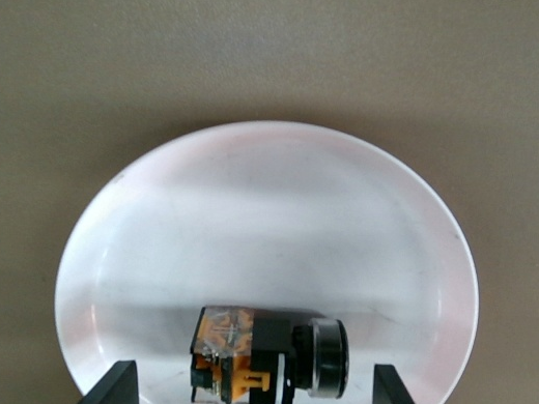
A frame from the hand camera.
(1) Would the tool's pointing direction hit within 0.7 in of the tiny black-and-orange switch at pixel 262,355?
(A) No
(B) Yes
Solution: B
